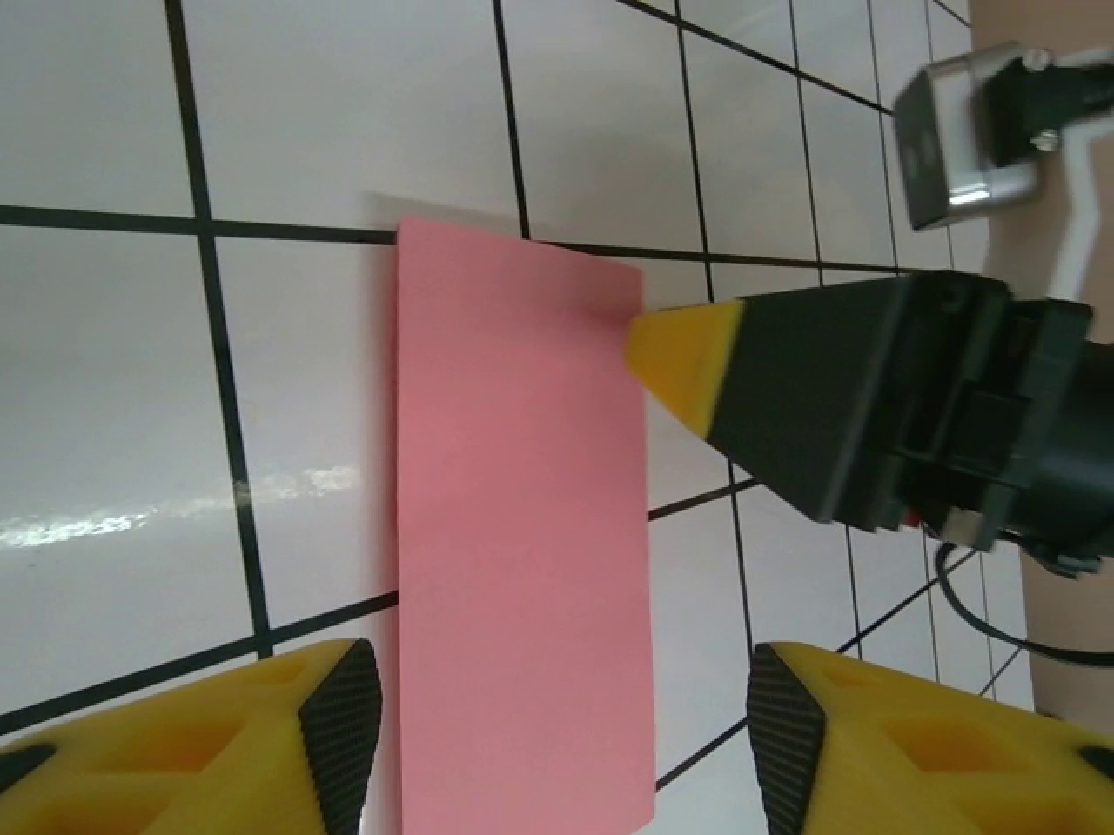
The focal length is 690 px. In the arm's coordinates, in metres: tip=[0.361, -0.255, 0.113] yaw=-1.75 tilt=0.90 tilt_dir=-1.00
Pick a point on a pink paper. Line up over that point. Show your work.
Pink paper: pixel (524, 569)
Where the gripper would land: (277, 592)
Offset right in the picture: about 0.077 m
Offset up in the picture: about 0.000 m
Picture right, in the arm's axes = (cos(yaw), sin(yaw)) = (cos(-1.75), sin(-1.75)) = (-0.178, -0.984)
Picture up, in the arm's axes = (-sin(yaw), cos(yaw)) = (0.984, -0.178)
Move = offset right * picture right + offset up * picture up = 0.077 * (-0.178, -0.984) + 0.000 * (0.984, -0.178) = (-0.014, -0.076) m
Target = tip + move = (0.361, -0.255) + (-0.014, -0.076) = (0.347, -0.331) m
Length of the move = sqrt((-0.014)^2 + (-0.076)^2) = 0.077 m
Lined up before moving (within 0.02 m)? 0.077 >= 0.02, so no
